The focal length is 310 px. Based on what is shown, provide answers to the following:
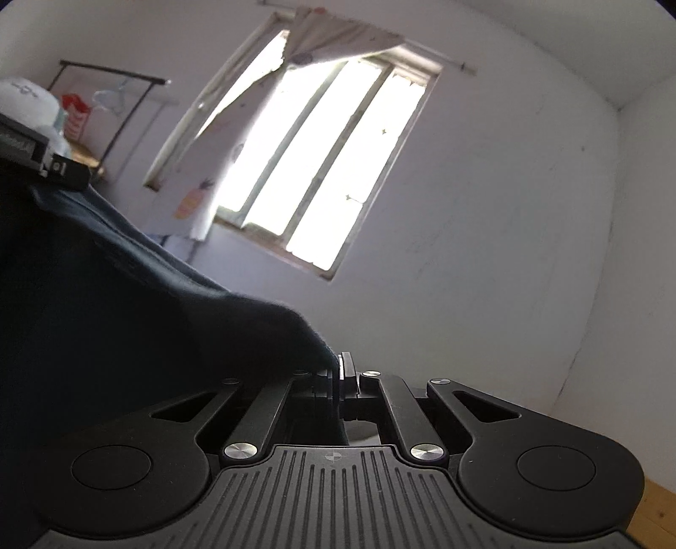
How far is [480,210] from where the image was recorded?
1.06 metres

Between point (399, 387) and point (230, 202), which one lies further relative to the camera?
point (230, 202)

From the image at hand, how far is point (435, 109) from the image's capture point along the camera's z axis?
1.08 m

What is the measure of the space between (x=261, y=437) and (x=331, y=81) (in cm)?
145.0

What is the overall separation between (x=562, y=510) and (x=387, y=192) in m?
1.12

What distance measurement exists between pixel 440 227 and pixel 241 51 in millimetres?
1219

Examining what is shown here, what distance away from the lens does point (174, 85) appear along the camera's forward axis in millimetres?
1122

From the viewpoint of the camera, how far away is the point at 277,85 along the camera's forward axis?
3.458ft

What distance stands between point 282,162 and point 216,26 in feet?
3.08

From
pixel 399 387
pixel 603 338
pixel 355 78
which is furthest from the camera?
pixel 355 78

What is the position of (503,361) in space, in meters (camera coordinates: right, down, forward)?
(0.617, 0.276, 1.027)

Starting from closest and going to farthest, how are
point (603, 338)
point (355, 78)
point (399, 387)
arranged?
point (399, 387) < point (603, 338) < point (355, 78)

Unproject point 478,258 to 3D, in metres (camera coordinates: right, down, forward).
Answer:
(0.508, -0.099, 1.052)

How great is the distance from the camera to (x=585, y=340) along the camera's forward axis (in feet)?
3.34

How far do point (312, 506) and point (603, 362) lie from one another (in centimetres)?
142.4

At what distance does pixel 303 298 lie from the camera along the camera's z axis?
1.07m

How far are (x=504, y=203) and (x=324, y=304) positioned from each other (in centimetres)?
77.4

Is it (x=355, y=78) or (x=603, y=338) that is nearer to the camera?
(x=603, y=338)

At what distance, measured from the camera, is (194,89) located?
1.12 meters

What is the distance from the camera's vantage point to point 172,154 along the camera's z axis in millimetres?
1157

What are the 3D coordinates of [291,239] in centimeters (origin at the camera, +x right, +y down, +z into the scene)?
(-16.3, -17.5, 116.7)

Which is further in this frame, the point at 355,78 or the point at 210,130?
the point at 355,78

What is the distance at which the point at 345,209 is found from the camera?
1157mm
